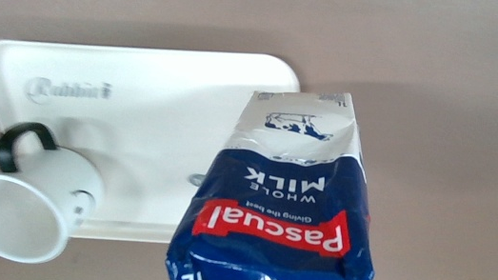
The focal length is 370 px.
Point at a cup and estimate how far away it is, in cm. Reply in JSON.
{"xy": [49, 190], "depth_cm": 33.4}
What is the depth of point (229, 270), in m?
0.097
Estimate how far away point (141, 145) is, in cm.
39.8
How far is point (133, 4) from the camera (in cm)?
33.8
